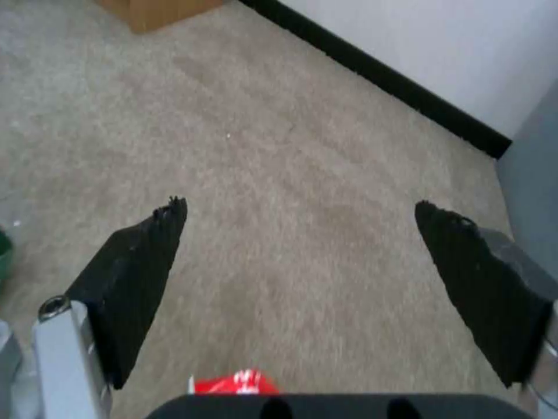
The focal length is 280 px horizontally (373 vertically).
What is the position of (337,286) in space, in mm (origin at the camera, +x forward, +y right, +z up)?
(347, 70, -68)

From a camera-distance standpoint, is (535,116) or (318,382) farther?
(535,116)

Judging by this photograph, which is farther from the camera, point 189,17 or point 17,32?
point 189,17

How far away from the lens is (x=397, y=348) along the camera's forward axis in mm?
321

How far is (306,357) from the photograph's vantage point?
0.281m

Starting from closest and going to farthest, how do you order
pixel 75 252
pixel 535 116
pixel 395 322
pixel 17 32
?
pixel 75 252 < pixel 395 322 < pixel 17 32 < pixel 535 116

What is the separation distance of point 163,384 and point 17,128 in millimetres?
295

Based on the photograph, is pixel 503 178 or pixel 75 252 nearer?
pixel 75 252

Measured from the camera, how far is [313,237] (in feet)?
1.245

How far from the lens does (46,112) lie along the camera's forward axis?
0.357 m

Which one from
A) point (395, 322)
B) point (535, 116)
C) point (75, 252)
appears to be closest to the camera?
point (75, 252)

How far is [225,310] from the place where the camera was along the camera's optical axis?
28.4 cm

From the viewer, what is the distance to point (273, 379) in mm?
258

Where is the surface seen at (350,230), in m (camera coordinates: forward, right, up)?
(0.410, 0.102, -0.021)

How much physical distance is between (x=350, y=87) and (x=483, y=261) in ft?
2.216

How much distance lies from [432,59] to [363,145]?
0.315 metres

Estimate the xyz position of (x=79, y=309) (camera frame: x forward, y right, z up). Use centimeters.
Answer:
(6.6, -4.7, -1.7)

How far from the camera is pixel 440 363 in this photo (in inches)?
12.91

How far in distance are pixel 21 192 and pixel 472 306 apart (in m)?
0.381

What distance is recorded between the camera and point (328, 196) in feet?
1.443

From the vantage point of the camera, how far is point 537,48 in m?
0.613

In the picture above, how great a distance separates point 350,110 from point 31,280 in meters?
0.578

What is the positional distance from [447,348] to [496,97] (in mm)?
572
